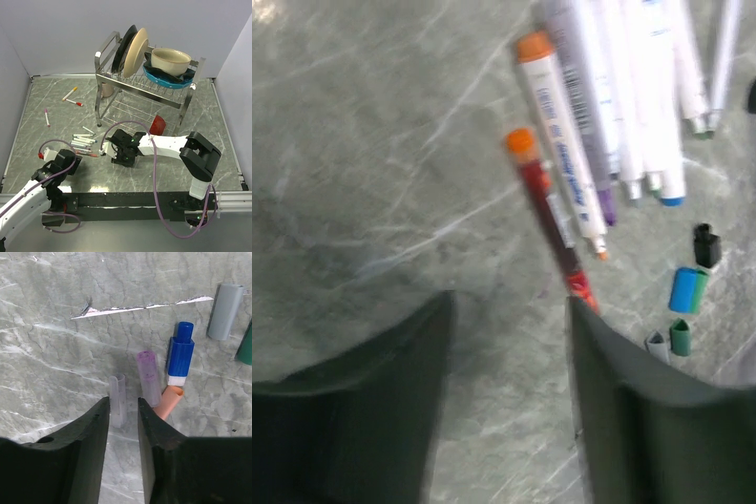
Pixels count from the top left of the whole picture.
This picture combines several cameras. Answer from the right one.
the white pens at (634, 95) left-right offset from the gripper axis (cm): 5.3 right
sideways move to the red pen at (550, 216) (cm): 1.6 right
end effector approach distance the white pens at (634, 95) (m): 0.092
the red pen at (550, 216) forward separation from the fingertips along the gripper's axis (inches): 1.9
